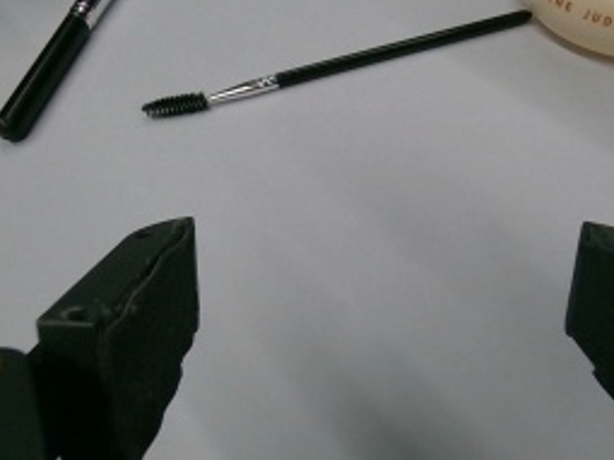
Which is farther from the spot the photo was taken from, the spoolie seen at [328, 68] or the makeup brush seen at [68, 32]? the makeup brush
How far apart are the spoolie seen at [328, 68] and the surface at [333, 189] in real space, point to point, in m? about 0.063 metres
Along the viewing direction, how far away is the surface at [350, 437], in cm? about 13.9 centimetres
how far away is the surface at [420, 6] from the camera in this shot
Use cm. about 24.0 centimetres
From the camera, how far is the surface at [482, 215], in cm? about 17.0 centimetres
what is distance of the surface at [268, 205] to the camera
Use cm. about 18.7 centimetres
